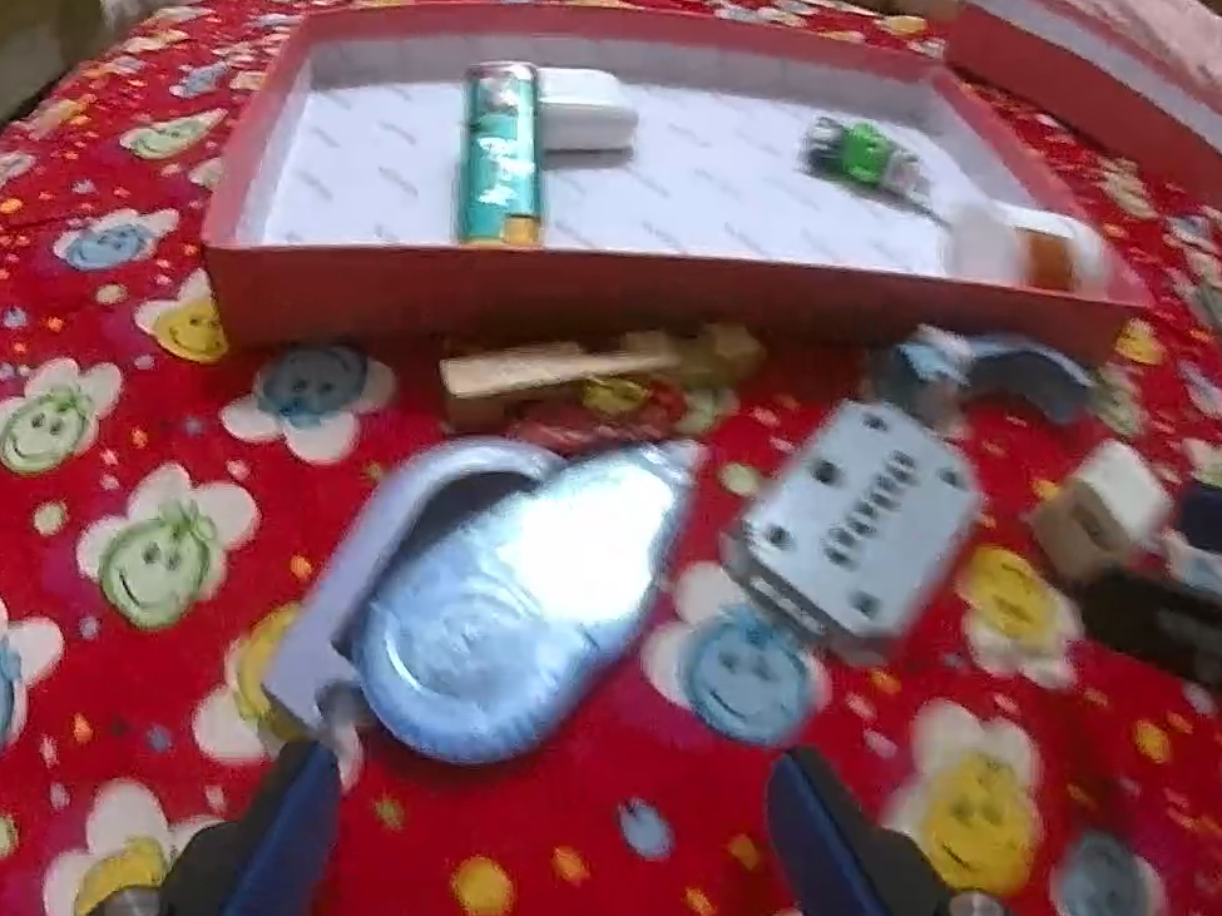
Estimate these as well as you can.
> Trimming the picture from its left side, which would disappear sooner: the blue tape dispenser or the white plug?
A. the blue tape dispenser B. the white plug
A
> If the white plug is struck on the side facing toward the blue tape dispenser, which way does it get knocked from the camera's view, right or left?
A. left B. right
B
